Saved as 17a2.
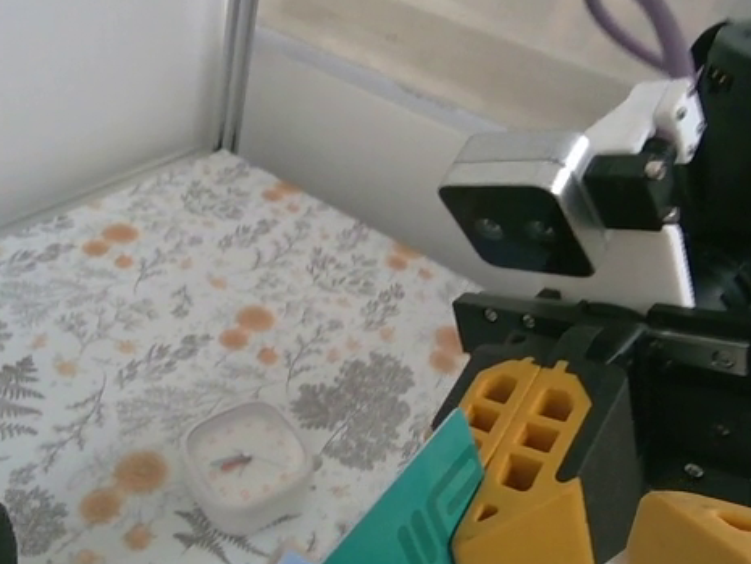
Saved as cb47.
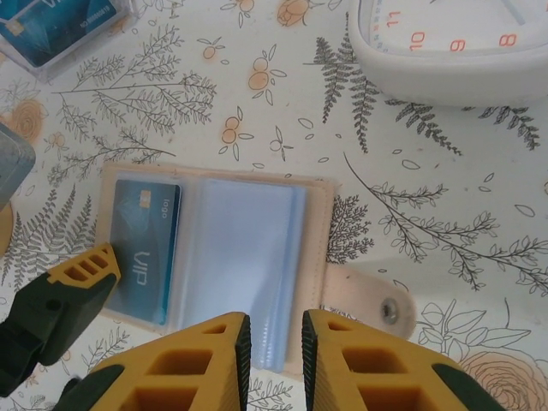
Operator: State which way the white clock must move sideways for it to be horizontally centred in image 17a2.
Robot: Right
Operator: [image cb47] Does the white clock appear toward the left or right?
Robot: Right
